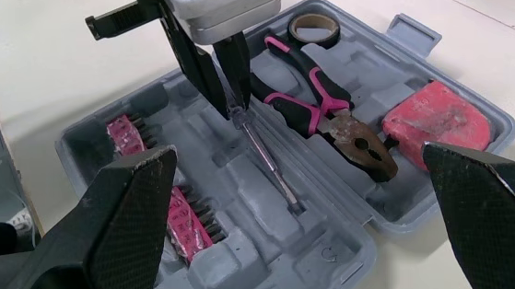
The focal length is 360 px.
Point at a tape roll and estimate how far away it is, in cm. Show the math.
Pixel: (310, 27)
Edges: (287, 28), (339, 32)
Span in pixels = sqrt((339 - 287)**2 + (32 - 28)**2) = 52 px
Physical span ~ 4.3 cm
Depth = focal length * physical span / span in pixels = 360 * 4.3 / 52 = 29.8 cm
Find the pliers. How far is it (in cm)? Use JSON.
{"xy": [329, 119], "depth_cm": 24.8}
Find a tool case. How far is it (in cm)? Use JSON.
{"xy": [260, 286], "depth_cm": 19.1}
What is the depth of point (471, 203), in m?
0.080
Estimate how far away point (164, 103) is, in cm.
27.9
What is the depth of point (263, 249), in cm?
20.2
